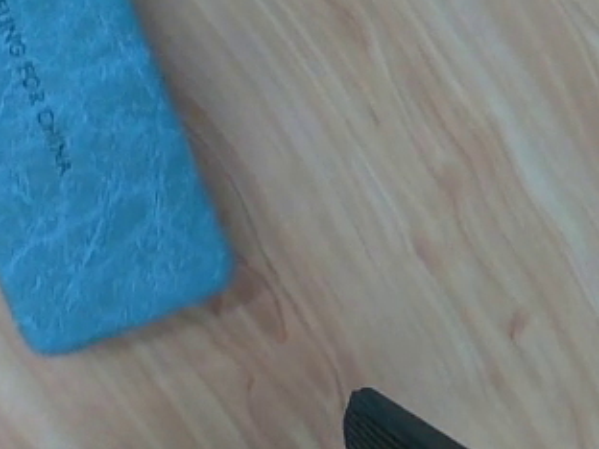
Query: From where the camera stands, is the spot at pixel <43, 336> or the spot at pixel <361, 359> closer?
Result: The spot at pixel <43, 336>
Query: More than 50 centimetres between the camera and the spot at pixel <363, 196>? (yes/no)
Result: No
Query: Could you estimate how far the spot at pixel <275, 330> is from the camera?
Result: Approx. 27.5 centimetres
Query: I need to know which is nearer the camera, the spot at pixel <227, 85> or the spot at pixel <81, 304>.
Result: The spot at pixel <81, 304>
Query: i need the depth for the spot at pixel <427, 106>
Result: Approx. 28.5 centimetres
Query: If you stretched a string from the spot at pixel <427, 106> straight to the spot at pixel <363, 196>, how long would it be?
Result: Approx. 3.6 centimetres
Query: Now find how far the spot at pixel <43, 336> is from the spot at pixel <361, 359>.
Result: Approx. 10.7 centimetres
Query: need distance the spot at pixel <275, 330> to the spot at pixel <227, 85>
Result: Approx. 8.2 centimetres
